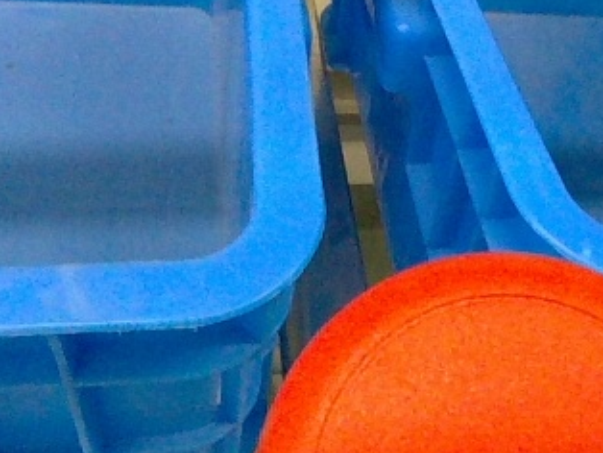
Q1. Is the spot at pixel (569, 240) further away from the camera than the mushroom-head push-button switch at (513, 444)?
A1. Yes

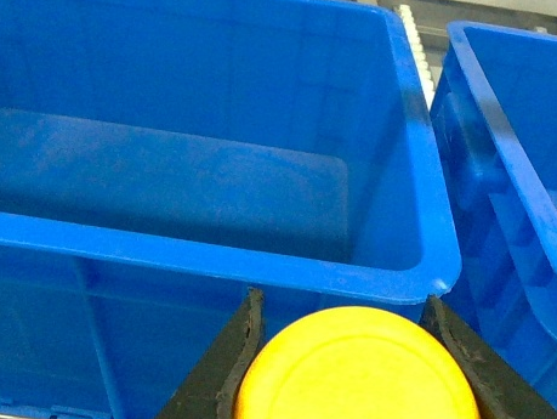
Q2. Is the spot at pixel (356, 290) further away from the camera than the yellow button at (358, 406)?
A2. Yes

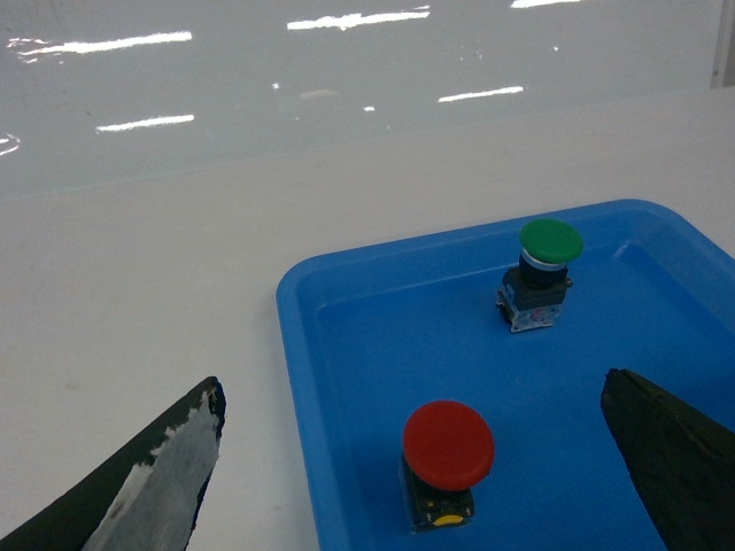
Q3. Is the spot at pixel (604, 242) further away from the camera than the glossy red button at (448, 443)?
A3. Yes

